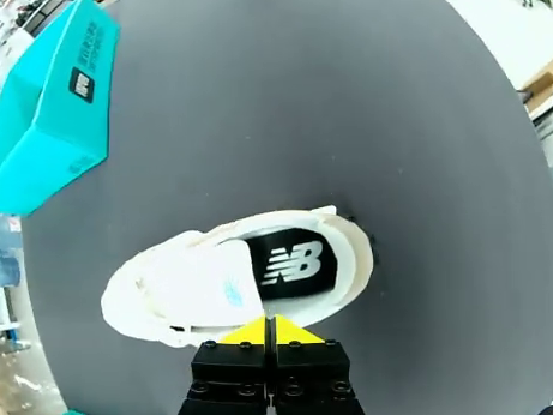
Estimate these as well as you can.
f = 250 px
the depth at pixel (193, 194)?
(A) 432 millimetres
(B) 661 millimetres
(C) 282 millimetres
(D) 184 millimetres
C
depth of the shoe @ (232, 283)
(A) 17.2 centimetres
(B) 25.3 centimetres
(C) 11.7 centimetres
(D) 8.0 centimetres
A
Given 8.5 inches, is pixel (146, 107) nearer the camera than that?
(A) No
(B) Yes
A
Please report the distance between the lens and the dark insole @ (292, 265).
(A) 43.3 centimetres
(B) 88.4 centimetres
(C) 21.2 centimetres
C
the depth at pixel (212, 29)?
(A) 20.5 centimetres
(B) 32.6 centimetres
B
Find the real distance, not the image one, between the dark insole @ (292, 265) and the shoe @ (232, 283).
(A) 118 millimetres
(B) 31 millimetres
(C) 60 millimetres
C
